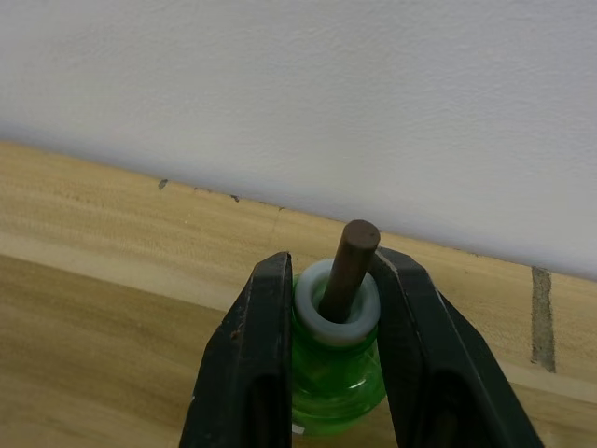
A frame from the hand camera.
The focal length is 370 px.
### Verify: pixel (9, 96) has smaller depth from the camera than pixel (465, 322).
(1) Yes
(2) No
2

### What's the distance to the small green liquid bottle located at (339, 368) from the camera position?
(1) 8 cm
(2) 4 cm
1

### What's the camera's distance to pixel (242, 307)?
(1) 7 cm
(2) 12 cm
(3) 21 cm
1

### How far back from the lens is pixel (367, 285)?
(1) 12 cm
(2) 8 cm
2

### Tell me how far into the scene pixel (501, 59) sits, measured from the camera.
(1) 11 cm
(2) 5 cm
1

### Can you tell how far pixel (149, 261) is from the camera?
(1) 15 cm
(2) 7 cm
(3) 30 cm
1

